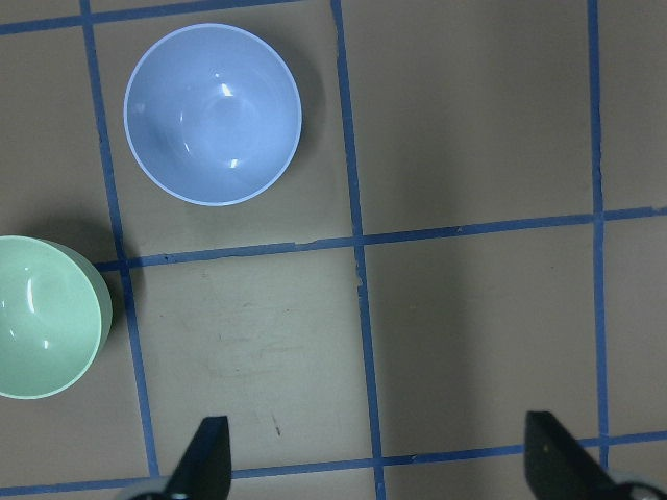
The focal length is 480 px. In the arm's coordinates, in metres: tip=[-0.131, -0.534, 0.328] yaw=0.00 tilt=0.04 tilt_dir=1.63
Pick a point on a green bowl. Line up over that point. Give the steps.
Green bowl: at (54, 296)
Where the gripper would land: (352, 283)
Gap right in the picture ≈ -0.304 m
Gap up in the picture ≈ -0.007 m
Picture right, in the arm's axes = (cos(yaw), sin(yaw)) = (cos(0.00), sin(0.00)) = (1.000, 0.000)
Picture up, in the arm's axes = (-sin(yaw), cos(yaw)) = (0.000, 1.000)
Move = gap right × picture right + gap up × picture up = -0.304 × (1.000, 0.000) + (-0.007) × (0.000, 1.000) = (-0.304, -0.007) m
Goal = tip + move = (-0.131, -0.534) + (-0.304, -0.007) = (-0.435, -0.541) m
Length of the move = √((-0.304)² + (-0.007)²) = 0.304 m
Lined up before moving (within 0.02 m)? 0.304 ≥ 0.02, so no
